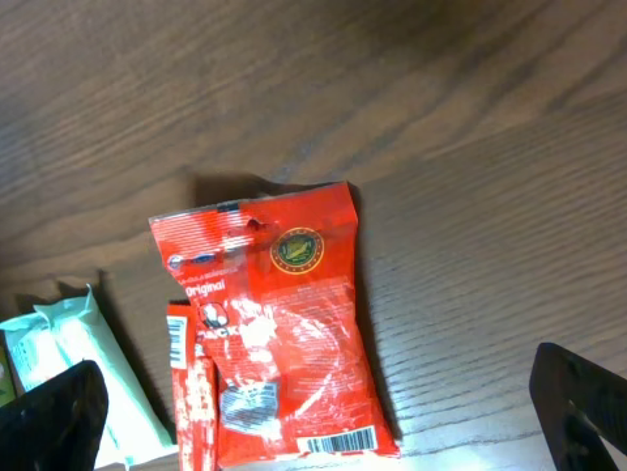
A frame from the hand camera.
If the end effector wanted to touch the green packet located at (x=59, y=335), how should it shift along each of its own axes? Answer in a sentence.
Shift 16.2 centimeters left, 10.2 centimeters down and 14.8 centimeters forward.
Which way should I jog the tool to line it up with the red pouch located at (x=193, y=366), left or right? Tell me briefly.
From what I can see, left.
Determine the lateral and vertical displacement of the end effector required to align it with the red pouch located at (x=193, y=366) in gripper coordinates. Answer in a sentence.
The sideways and vertical offset from the gripper's axis to the red pouch located at (x=193, y=366) is 7.3 centimeters left and 11.8 centimeters down.
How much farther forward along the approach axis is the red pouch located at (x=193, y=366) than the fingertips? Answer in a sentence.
It's 13.8 centimeters.
